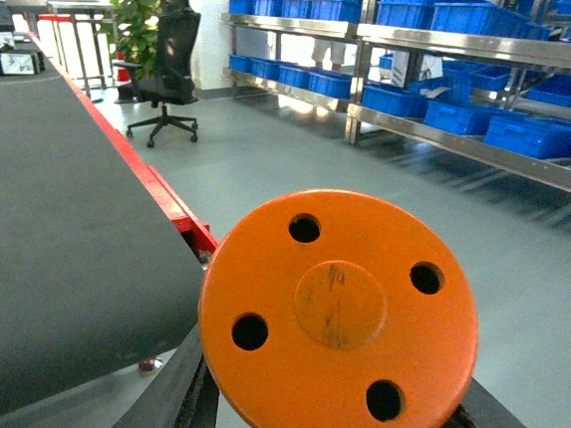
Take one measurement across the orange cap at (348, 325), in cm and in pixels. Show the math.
Real size ≈ 4.5 cm
Edge pixels: (200, 325), (476, 325)
Apparent size = 476 - 200 = 276 px
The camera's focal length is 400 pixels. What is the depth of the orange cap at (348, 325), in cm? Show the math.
Depth = focal length · real size / apparent size = 400 · 4.5 / 276 = 6.5 cm
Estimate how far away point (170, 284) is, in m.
0.470
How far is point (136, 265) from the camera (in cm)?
48.8
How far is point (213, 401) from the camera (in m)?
0.079
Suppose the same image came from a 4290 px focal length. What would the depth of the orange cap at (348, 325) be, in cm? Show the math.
Depth = focal length · real size / apparent size = 4290 · 4.5 / 276 = 69.9 cm
